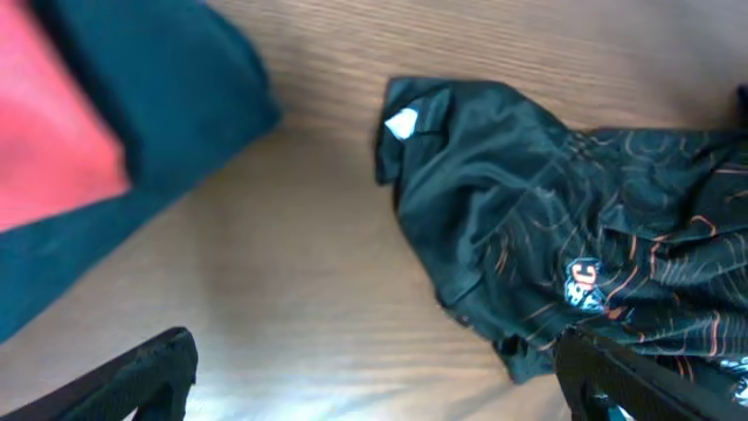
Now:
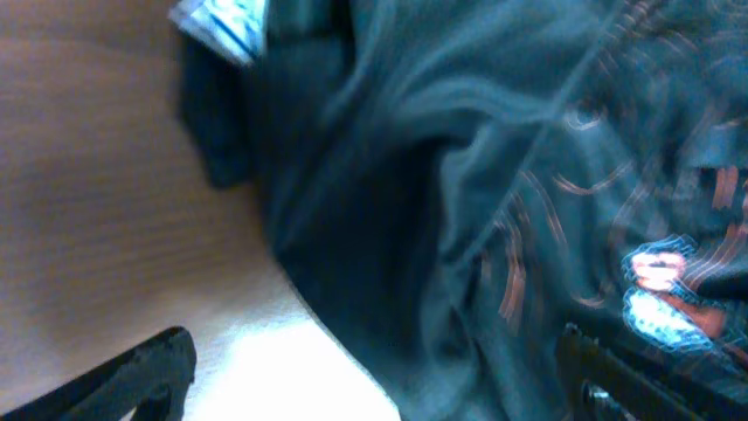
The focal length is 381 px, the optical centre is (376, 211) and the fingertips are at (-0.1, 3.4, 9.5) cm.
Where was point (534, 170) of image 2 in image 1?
[519, 211]
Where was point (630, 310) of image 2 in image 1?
[567, 292]
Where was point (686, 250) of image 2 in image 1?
[597, 266]
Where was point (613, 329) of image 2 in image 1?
[556, 298]
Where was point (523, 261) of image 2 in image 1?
[508, 249]
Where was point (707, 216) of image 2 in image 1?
[617, 261]
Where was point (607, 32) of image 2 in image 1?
[561, 154]
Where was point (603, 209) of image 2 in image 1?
[555, 239]
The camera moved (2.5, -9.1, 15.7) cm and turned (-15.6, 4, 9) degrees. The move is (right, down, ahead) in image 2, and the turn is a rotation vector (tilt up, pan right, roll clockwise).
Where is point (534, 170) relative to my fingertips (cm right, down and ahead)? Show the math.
Same point in image 1: (519, 211)
Lens distortion: small
With the camera's turn undone = (519, 211) rotated by (15.6, -4, -9) degrees = (485, 85)
Disparity in y = 85 - 170 = -85 px
Pixels from centre = 85 - 211 = -126 px
Depth = (focal length × move down - pixels from centre × move ahead) / disparity = (381 × (-9.1) - (-126) × 15.7) / (-85) = (-3467.1 - (-1978.2)) / (-85) = -1488.9 / (-85) = 17.5 cm
Right of the camera = (x - centre x) × depth / focal length = (534 - 376) × 17.5 / 381 = 7.3 cm
Down from the camera = (y - centre y) × depth / focal length = (170 - 211) × 17.5 / 381 = -1.9 cm
From the fingertips = (right, down, depth) - fingertips = (7.3, -1.9, 17.5) - (-0.1, 3.4, 9.5) = (7.4, -5.3, 8.0) cm
Between the fingers? no
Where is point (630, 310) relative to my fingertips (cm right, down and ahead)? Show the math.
Same point in image 1: (567, 292)
Lens distortion: small
With the camera's turn undone = (567, 292) rotated by (15.6, -4, -9) degrees = (535, 159)
Disparity in y = 159 - 310 = -151 px
Pixels from centre = 159 - 211 = -52 px
Depth = (focal length × move down - pixels from centre × move ahead) / disparity = (381 × (-9.1) - (-52) × 15.7) / (-151) = (-3467.1 - (-816.4)) / (-151) = -2650.7 / (-151) = 17.6 cm
Right of the camera = (x - centre x) × depth / focal length = (630 - 376) × 17.6 / 381 = 11.7 cm
Down from the camera = (y - centre y) × depth / focal length = (310 - 211) × 17.6 / 381 = 4.6 cm
From the fingertips = (right, down, depth) - fingertips = (11.7, 4.6, 17.6) - (-0.1, 3.4, 9.5) = (11.8, 1.2, 8.1) cm
Between the fingers? no
